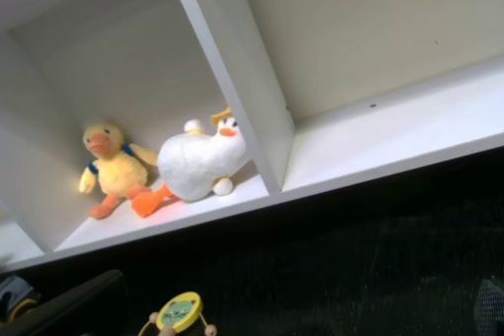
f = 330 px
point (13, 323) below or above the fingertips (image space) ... Below
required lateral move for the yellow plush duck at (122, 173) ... Left
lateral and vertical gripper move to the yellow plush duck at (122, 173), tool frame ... Left by 228 millimeters, down by 130 millimeters
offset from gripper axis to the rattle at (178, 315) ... Left by 113 millimeters, down by 211 millimeters
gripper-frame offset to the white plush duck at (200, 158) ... Left by 92 millimeters, down by 69 millimeters, forward by 237 millimeters
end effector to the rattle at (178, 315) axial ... 156 millimeters
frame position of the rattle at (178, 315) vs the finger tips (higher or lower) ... Lower
